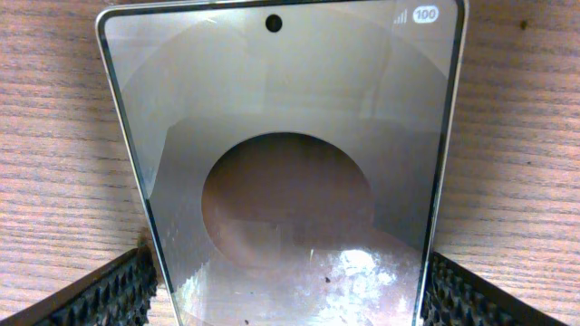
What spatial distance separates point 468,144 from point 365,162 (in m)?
0.030

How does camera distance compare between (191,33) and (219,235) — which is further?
(219,235)

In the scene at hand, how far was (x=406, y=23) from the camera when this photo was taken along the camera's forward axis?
0.207 feet

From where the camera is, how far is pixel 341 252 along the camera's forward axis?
0.087 meters

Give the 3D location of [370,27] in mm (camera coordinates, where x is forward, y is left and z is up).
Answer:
(63, -17, 29)

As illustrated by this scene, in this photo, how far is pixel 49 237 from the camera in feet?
0.311

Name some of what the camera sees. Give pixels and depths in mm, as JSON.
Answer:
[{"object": "glossy phone", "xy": [282, 136], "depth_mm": 74}]

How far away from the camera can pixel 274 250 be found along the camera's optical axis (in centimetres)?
8.8

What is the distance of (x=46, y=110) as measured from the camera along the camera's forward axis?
3.11 inches

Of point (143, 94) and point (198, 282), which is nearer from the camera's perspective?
point (143, 94)

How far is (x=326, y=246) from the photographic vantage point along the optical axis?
3.40 inches

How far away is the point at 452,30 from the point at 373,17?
0.70 inches

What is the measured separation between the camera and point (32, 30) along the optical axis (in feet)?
0.234

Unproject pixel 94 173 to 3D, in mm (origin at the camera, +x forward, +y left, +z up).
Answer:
(86, 58, -3)

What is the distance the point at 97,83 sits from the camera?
0.076 m

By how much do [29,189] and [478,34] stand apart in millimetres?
131

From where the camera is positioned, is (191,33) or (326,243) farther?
(326,243)

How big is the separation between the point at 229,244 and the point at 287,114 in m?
0.043
